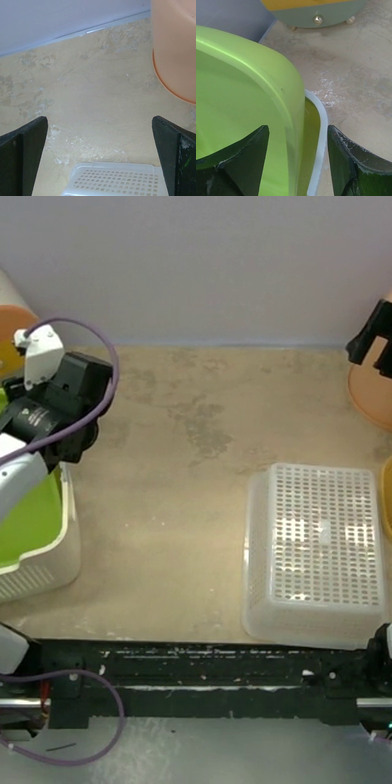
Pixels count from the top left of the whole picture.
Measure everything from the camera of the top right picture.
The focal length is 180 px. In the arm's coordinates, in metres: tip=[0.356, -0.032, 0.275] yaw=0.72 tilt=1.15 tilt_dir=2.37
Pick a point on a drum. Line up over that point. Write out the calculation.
Drum: pixel (315, 12)
Where the gripper would land: (322, 144)
Offset right in the picture ≈ -0.002 m
Offset up in the picture ≈ 0.283 m
Picture right, in the arm's axes = (cos(yaw), sin(yaw)) = (cos(0.72), sin(0.72)) = (0.752, 0.659)
Picture up, in the arm's axes = (-sin(yaw), cos(yaw)) = (-0.659, 0.752)
Move = offset right * picture right + offset up * picture up = -0.002 * (0.752, 0.659) + 0.283 * (-0.659, 0.752) = (-0.188, 0.211) m
Target = tip + move = (0.356, -0.032) + (-0.188, 0.211) = (0.168, 0.179) m
Distance to move = sqrt((-0.188)^2 + 0.211^2) = 0.283 m
Already lined up (within 0.02 m)? 0.283 >= 0.02, so no
